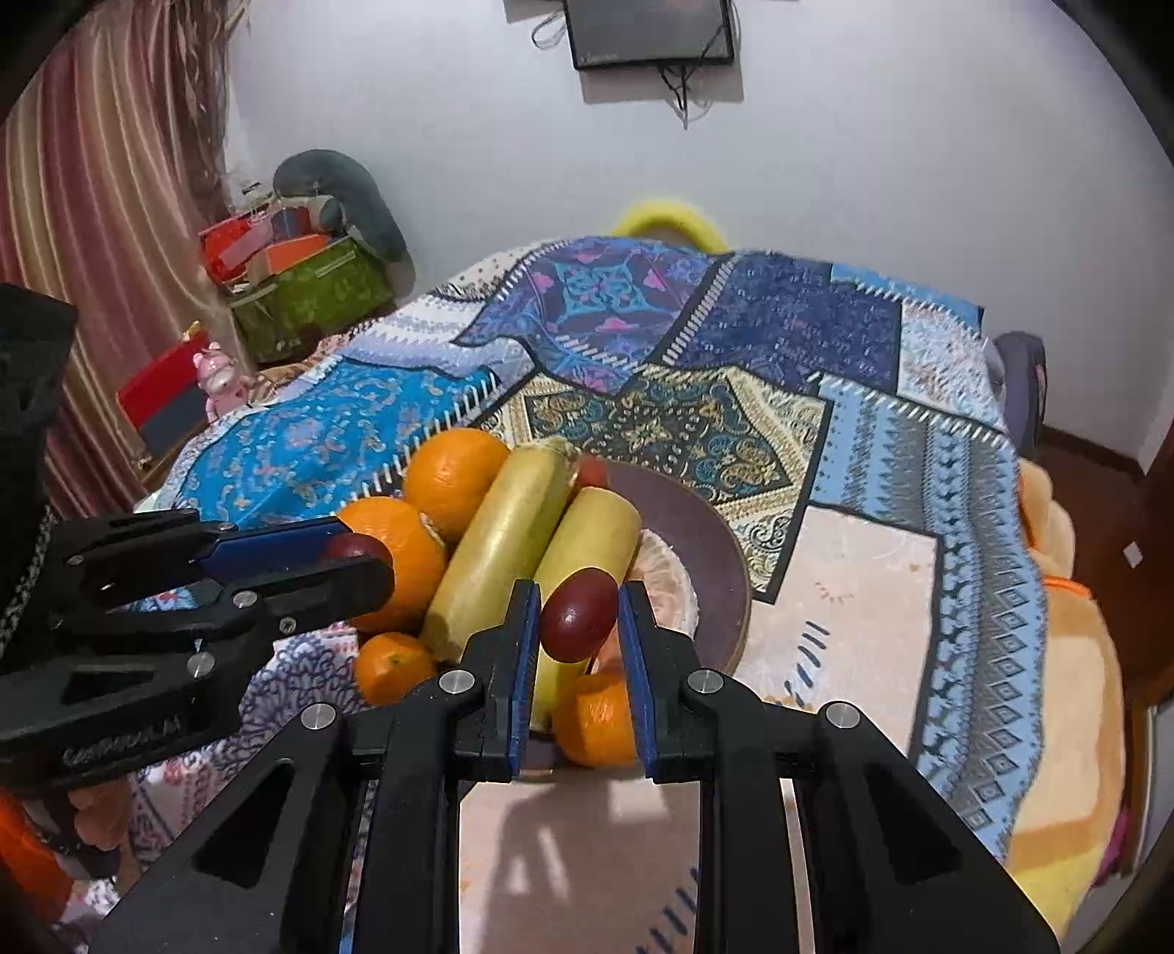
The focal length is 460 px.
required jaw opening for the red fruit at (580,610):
0.7 inches
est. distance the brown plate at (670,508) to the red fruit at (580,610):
5.6 inches
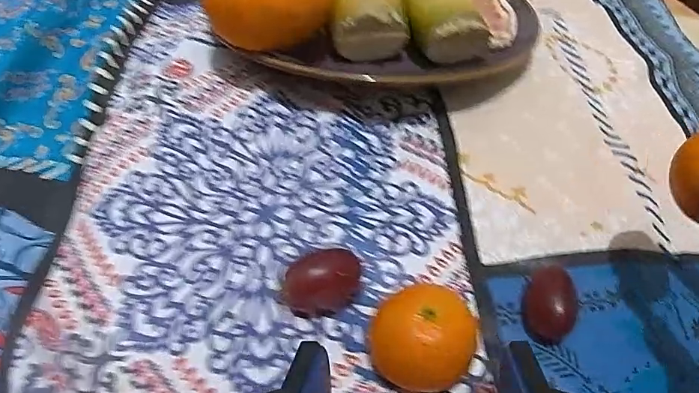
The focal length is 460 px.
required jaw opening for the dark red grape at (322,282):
1.0 inches
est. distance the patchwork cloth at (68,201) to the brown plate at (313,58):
5.1 inches
